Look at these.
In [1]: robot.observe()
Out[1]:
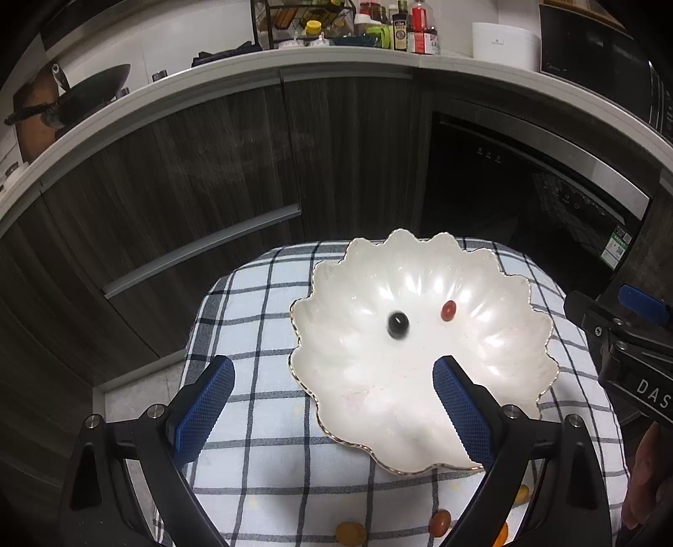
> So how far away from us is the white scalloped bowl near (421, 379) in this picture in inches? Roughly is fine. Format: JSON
{"value_in": 10}
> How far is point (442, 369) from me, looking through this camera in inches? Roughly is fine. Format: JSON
{"value_in": 4}
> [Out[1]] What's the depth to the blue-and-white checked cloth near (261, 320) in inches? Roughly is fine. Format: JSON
{"value_in": 13}
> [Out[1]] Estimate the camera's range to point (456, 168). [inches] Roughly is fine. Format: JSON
{"value_in": 23}
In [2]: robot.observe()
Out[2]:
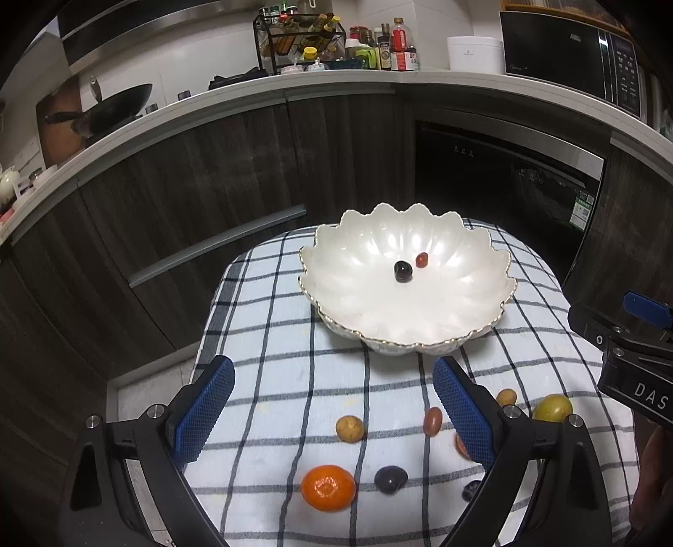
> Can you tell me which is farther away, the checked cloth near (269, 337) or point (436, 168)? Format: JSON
{"value": "point (436, 168)"}
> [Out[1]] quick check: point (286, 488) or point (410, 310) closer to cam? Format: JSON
{"value": "point (286, 488)"}
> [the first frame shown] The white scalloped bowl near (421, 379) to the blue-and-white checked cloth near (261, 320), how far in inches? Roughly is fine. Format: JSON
{"value_in": 8}
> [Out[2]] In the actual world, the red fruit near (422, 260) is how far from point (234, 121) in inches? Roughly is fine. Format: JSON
{"value_in": 21}
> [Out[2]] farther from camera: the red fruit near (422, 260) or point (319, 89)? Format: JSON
{"value": "point (319, 89)"}
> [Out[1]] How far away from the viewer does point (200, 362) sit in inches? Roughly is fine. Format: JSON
{"value_in": 11}
